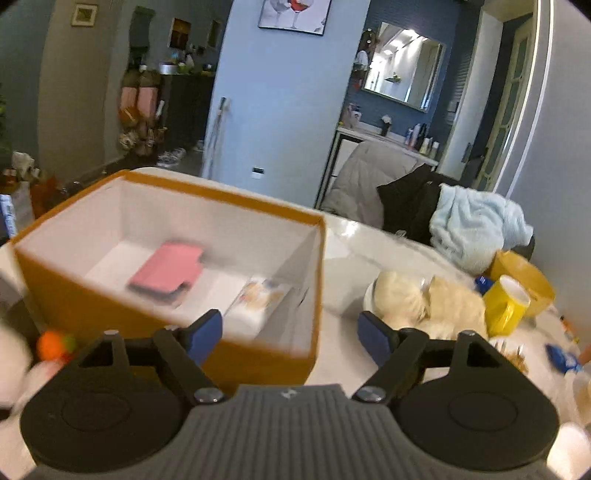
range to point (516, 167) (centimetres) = 84.7
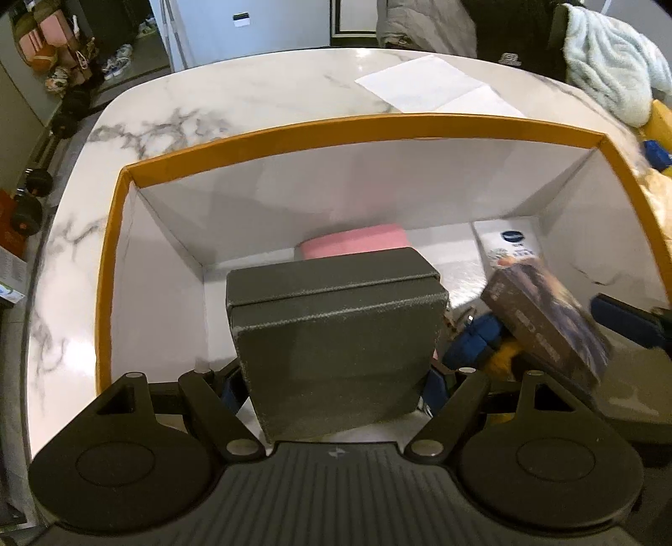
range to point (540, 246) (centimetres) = 22.9
